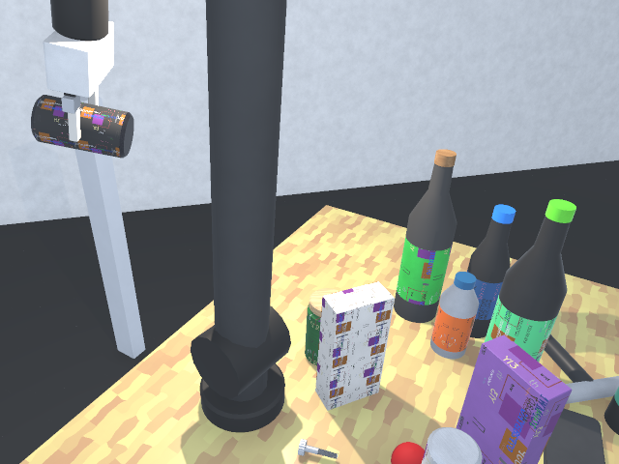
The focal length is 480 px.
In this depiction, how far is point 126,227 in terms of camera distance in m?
2.76

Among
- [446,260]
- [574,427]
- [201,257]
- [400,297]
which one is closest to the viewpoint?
[574,427]

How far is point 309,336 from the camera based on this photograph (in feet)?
2.38

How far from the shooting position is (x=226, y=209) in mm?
489

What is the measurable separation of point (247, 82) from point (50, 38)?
299mm

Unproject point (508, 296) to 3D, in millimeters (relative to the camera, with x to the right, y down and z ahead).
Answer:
(264, 86, 650)

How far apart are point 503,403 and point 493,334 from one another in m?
0.15

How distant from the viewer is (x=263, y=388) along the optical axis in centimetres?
65.6

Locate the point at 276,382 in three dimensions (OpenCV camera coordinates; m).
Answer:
(-0.047, 0.211, 0.673)

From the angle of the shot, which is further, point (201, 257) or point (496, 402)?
point (201, 257)

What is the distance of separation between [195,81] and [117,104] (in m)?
0.45

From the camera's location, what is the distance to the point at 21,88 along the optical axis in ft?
7.92

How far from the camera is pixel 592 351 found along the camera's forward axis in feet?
2.66

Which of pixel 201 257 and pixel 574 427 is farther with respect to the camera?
pixel 201 257

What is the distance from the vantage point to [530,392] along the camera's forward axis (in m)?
0.51

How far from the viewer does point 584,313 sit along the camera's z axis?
89.6 centimetres

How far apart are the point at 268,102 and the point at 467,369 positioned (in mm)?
544
